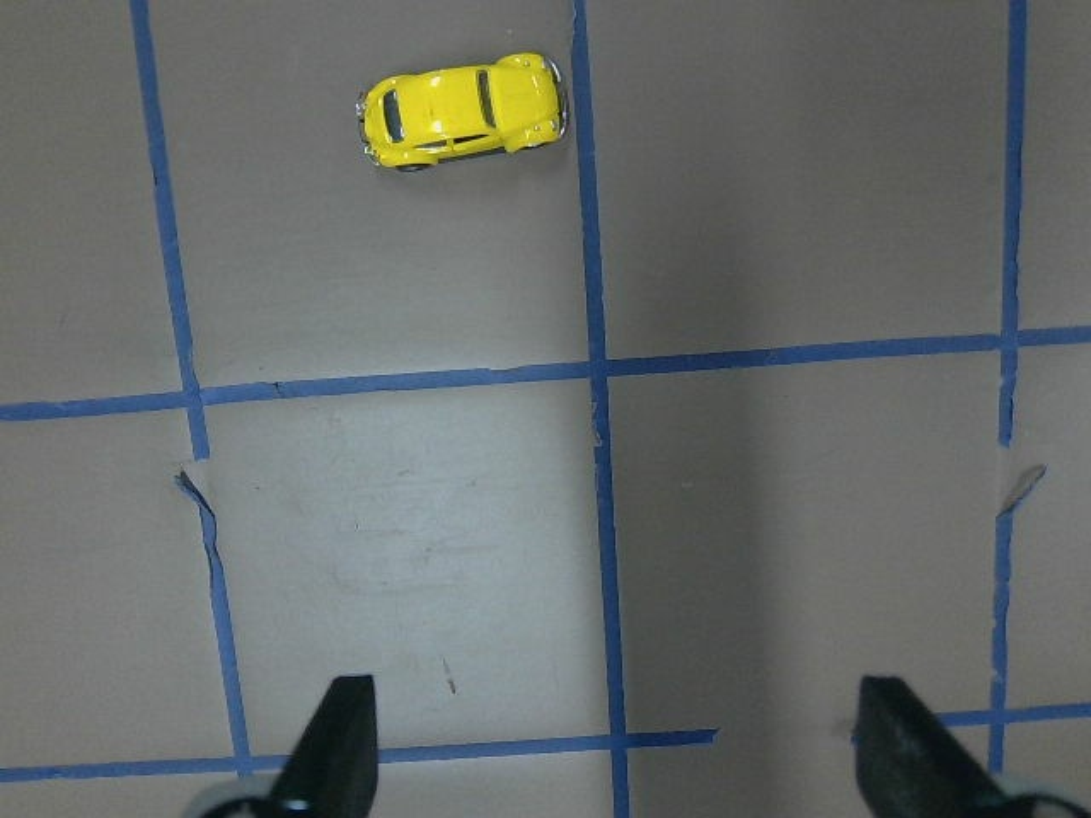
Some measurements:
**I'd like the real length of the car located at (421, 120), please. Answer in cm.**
11.3

